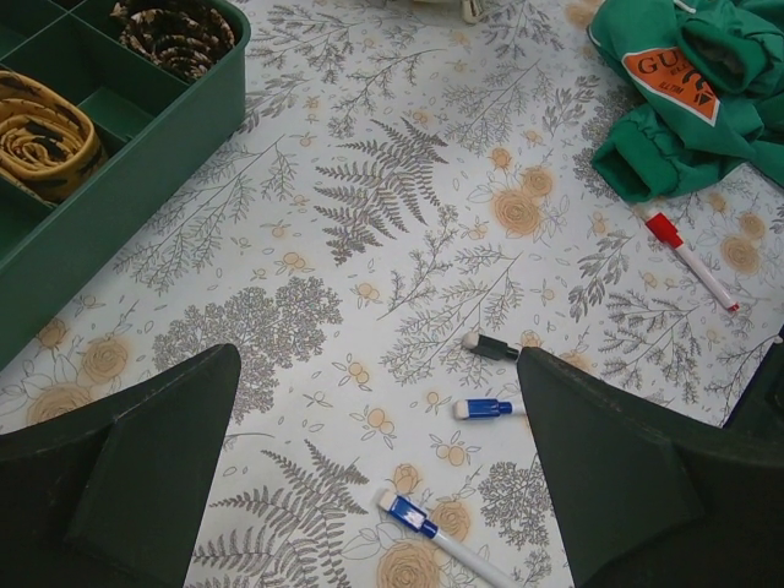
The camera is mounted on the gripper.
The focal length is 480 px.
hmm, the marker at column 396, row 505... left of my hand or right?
right
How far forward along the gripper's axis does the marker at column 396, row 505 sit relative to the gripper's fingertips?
0.010 m
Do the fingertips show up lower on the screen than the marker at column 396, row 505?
no
